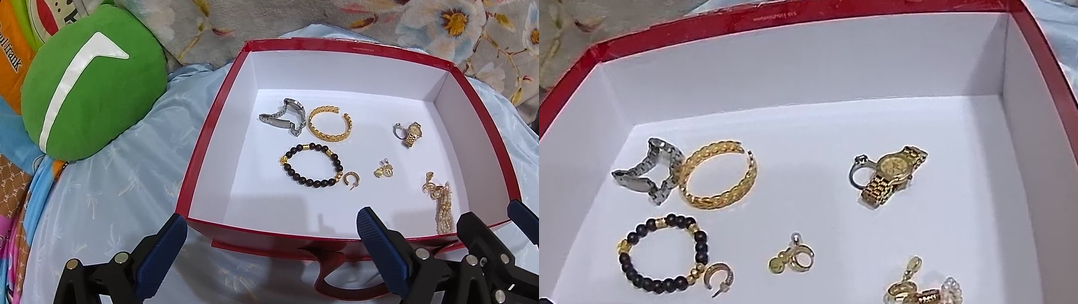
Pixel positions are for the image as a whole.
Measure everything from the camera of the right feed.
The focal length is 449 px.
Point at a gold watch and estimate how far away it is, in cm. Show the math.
Pixel: (892, 172)
Edge pixels: (858, 189), (915, 147)
Apparent size = sqrt((915 - 858)**2 + (189 - 147)**2) = 71 px
Real size ~ 4.5 cm
Depth = focal length * real size / apparent size = 449 * 4.5 / 71 = 28.5 cm
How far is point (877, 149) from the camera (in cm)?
29.9
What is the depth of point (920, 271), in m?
0.239
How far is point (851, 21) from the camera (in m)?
0.281
